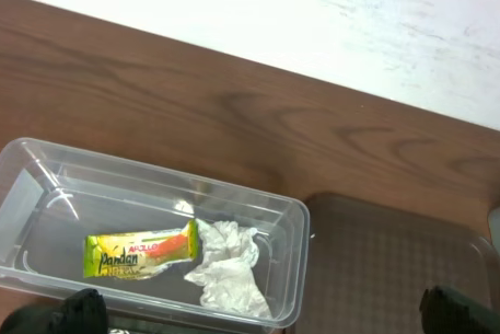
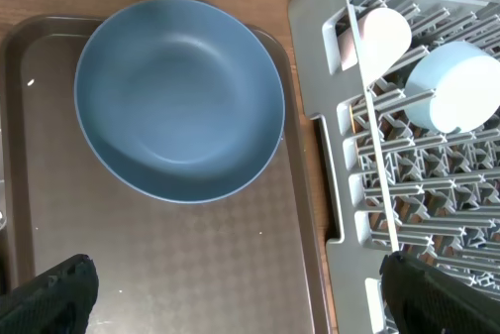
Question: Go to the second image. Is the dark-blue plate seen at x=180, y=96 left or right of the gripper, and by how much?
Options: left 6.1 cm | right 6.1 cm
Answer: left 6.1 cm

